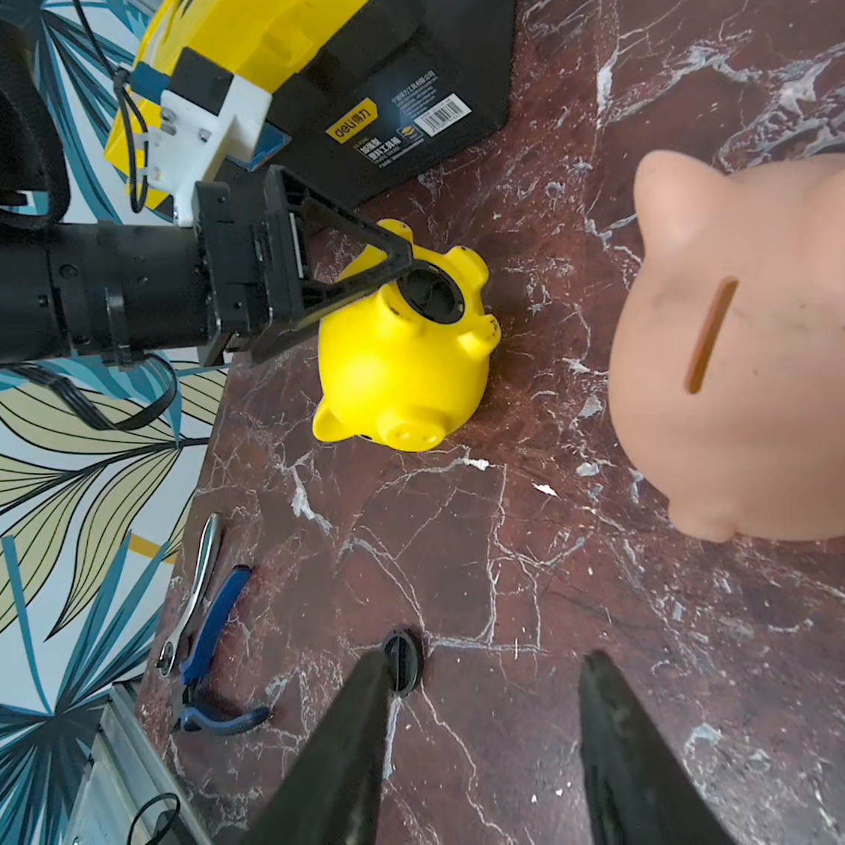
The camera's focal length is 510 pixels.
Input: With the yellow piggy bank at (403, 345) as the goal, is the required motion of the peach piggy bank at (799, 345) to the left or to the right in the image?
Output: left
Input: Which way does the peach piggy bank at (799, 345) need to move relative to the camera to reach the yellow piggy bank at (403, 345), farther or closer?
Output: farther
